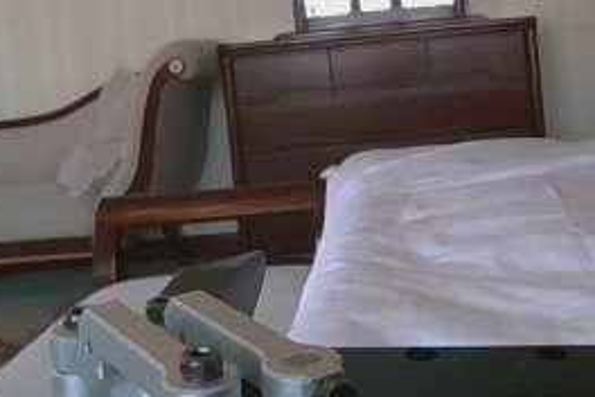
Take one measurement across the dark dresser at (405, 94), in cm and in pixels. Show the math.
Physical size ≈ 112.6 cm
Edge pixels: (228, 116), (539, 79)
Size in pixels = √((539 - 228)² + (116 - 79)²) = 313 px
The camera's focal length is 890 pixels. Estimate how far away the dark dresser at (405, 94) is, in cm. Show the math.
Depth = focal length × physical size / size in pixels = 890 × 112.6 / 313 = 320.2 cm
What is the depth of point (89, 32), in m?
3.662
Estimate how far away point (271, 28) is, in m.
3.667
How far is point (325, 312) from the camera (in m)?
0.812
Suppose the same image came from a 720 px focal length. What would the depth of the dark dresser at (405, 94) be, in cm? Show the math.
Depth = focal length × physical size / size in pixels = 720 × 112.6 / 313 = 259.0 cm
